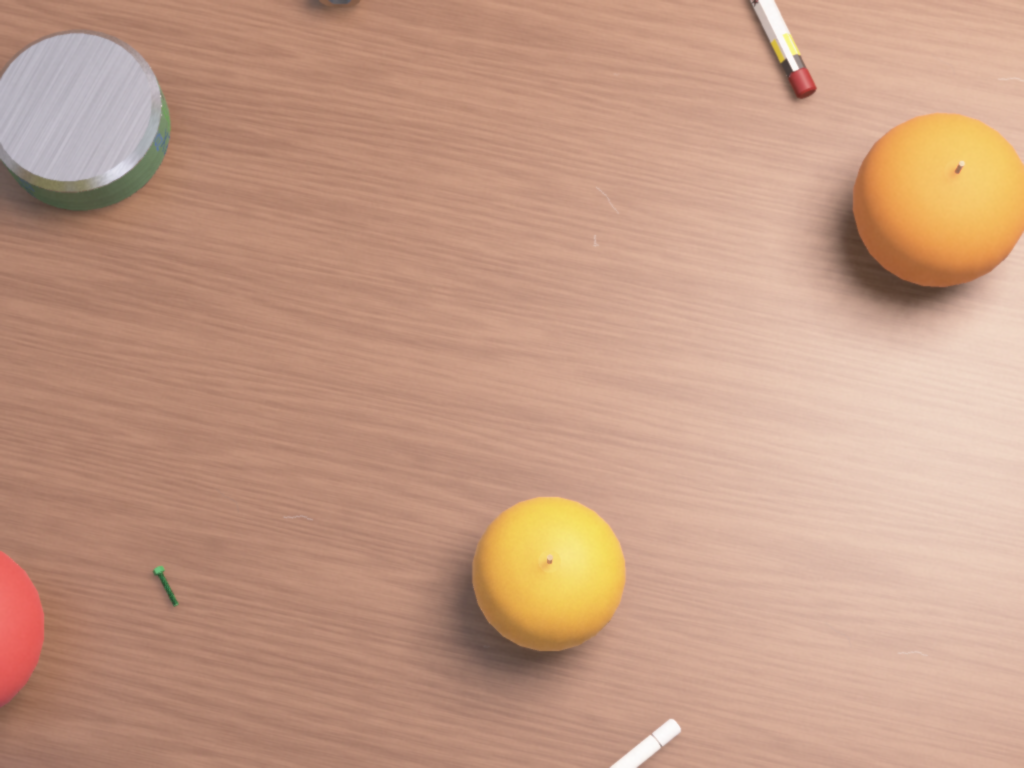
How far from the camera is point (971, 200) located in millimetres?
910

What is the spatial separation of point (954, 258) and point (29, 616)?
45.0 cm

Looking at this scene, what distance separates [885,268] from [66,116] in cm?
40.1

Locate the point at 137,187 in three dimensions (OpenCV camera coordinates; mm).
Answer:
(-185, -97, 984)

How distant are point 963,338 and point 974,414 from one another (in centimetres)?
3.8

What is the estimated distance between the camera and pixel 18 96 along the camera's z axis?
0.97 metres

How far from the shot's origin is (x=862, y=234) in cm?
94.7

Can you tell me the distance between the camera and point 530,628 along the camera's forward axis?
2.899 ft

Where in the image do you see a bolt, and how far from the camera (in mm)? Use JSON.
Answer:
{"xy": [165, 584], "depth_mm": 938}

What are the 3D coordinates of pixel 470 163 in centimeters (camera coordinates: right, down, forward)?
(-2.1, -11.0, 99.5)

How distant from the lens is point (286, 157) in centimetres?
99.6

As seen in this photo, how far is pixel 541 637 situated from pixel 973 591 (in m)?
0.21

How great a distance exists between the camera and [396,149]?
3.272ft

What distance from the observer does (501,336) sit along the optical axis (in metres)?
0.97

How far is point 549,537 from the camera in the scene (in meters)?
0.88

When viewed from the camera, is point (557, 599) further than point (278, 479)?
No

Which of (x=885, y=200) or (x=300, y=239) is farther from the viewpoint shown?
(x=300, y=239)

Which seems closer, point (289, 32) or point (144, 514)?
point (144, 514)
